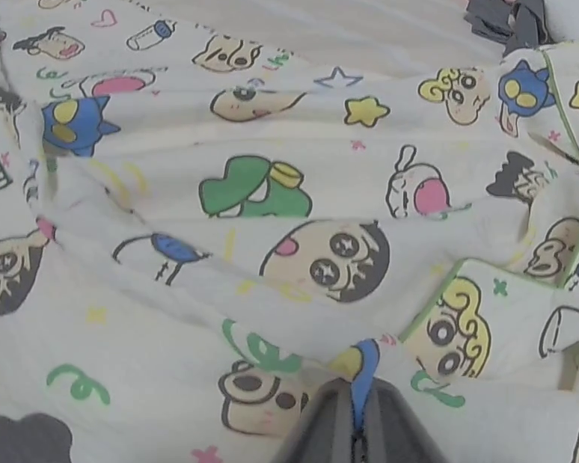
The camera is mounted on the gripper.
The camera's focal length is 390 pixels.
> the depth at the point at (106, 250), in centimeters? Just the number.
13.3
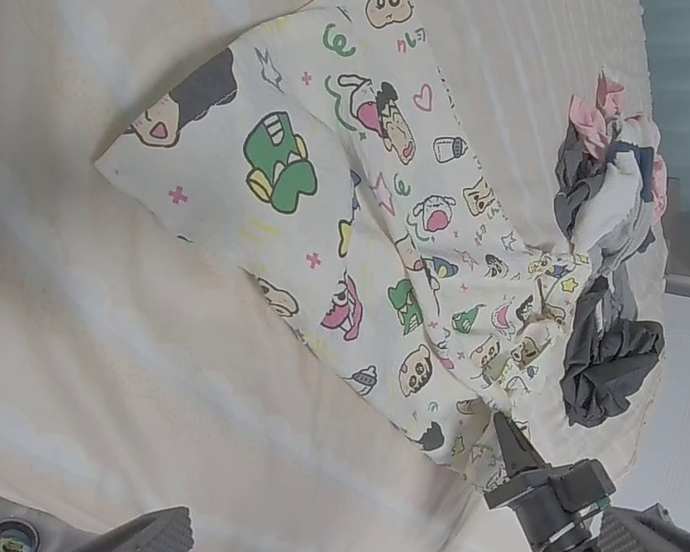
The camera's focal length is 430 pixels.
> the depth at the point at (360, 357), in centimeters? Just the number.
28.0
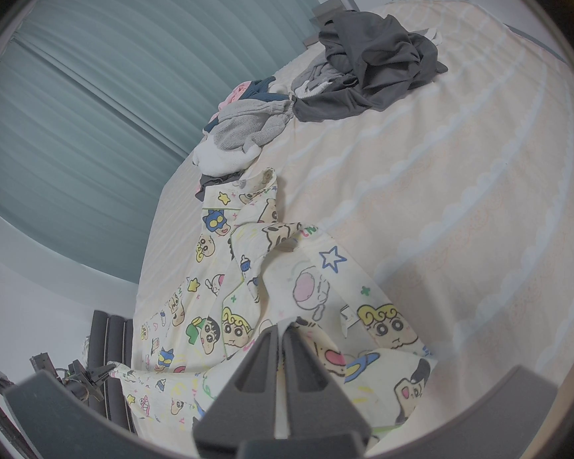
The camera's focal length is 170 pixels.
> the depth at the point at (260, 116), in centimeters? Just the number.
35.8
